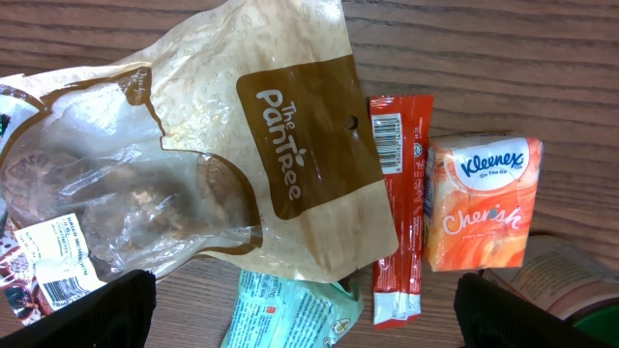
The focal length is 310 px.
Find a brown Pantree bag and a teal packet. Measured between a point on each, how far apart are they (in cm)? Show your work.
Brown Pantree bag: pixel (280, 126), depth ≈ 14.9 cm
Teal packet: pixel (289, 314), depth ≈ 18.9 cm
Difference in the image plane ≈ 10.8 cm
Depth difference = 18.9 − 14.9 = 4.0 cm
Straight-line distance = √(difference in the image plane² + depth difference²) = √(10.8² + 4.0²) = 11.5 cm
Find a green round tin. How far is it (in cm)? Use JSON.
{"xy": [571, 289], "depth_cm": 15.2}
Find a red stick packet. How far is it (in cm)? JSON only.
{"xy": [398, 202], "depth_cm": 17.9}
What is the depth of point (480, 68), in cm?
16.6
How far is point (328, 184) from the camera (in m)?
0.160
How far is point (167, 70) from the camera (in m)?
0.151
